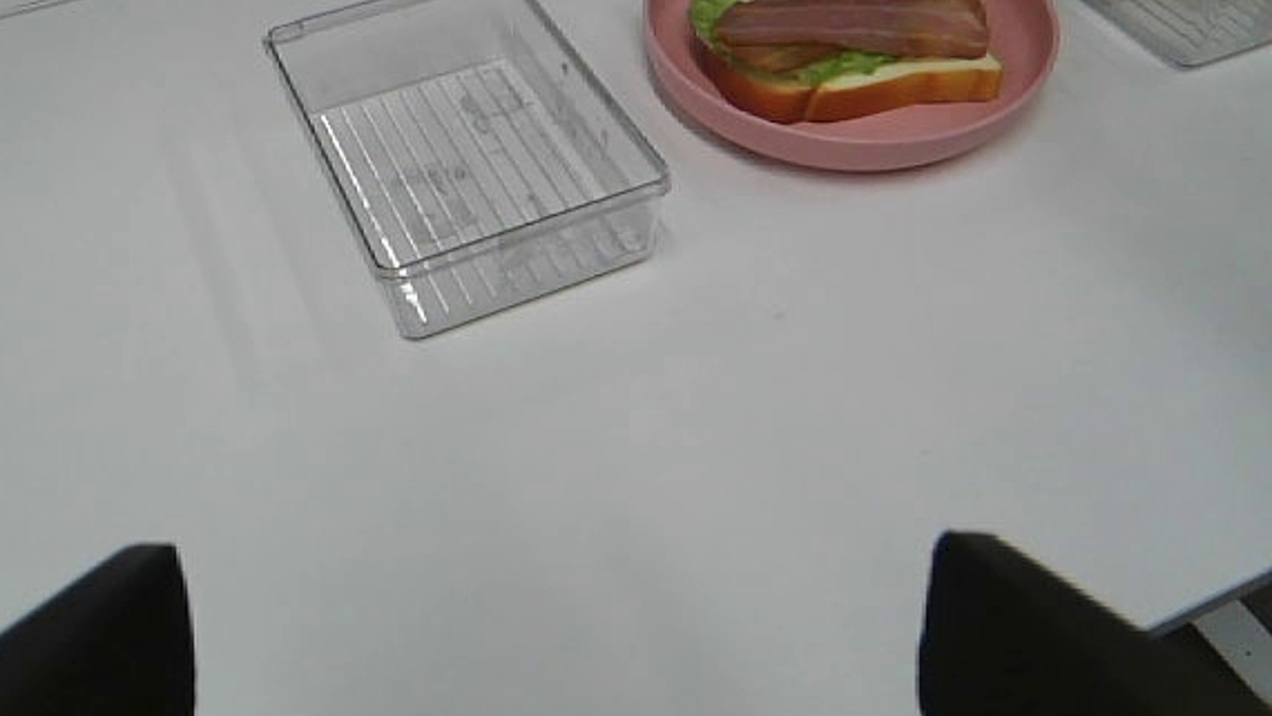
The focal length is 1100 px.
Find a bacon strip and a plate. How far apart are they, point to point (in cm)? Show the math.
Bacon strip: pixel (922, 18), depth ≈ 55.4 cm
Plate: pixel (922, 134), depth ≈ 54.8 cm
Offset across the image ≈ 5.9 cm
Depth offset = 55.4 - 54.8 = 0.6 cm
Total distance = sqrt(offset across the image^2 + depth offset^2) = sqrt(5.9^2 + 0.6^2) = 5.9 cm
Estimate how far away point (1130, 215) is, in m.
0.513
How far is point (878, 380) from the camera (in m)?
0.454
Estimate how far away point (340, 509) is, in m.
0.422
